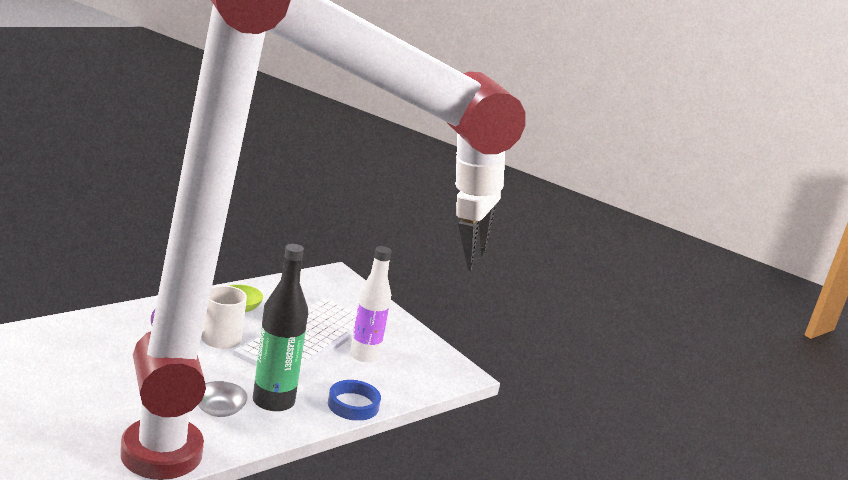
What's the camera-distance offset of point (520, 85) beyond the bowl at (223, 399) (centimetres)?
I'd say 322 cm.
At what distance from the camera does the mug at (224, 317) appear (centimetres)?
That's 187 cm.
From where this photo was taken, how far away is the bottle at (282, 338) (centimetres)?
About 168 cm from the camera.
Do you think point (687, 4) or point (348, 326) is closer to the camera?
Should be point (348, 326).
Please report the distance between the lens and point (244, 305). (in centimetres)
Around 189 cm.
hey which is further back, point (681, 478) or point (414, 333)
It's point (681, 478).
